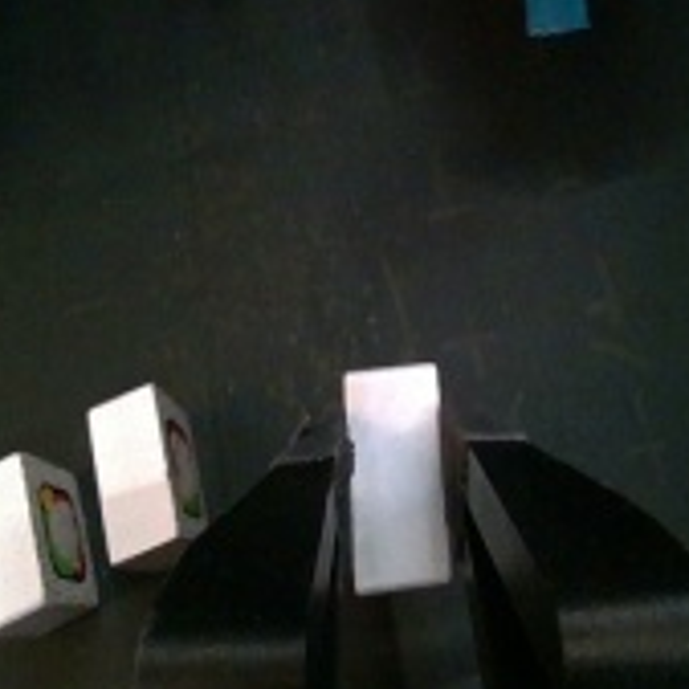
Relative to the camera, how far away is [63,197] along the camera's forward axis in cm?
25.7

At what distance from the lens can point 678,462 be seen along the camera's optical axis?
216 mm

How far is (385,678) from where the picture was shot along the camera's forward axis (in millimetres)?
203

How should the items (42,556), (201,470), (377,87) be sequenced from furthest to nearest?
(377,87) > (201,470) > (42,556)

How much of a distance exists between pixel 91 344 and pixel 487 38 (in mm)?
183

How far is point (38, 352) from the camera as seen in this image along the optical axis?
24.0cm

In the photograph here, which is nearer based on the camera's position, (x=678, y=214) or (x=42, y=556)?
(x=42, y=556)

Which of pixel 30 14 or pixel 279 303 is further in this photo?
pixel 30 14

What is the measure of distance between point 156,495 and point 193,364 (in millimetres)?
55

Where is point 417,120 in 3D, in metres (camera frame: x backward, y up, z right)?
(-0.258, 0.068, 0.030)

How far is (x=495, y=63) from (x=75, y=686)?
23.4cm

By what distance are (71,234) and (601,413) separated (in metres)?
0.206

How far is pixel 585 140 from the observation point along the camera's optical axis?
0.824 feet

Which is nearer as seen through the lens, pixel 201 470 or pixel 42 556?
pixel 42 556

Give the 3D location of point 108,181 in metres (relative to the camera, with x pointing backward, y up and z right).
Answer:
(-0.258, 0.049, -0.094)

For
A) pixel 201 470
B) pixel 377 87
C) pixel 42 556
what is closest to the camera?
pixel 42 556

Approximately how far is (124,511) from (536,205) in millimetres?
168

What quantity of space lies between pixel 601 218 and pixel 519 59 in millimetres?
62

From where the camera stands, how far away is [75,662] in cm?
21.2

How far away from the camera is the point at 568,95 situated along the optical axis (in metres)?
0.257

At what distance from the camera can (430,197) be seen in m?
0.248

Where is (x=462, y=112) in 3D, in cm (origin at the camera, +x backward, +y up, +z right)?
(-25.8, 7.0, 4.8)

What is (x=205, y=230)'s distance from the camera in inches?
9.85
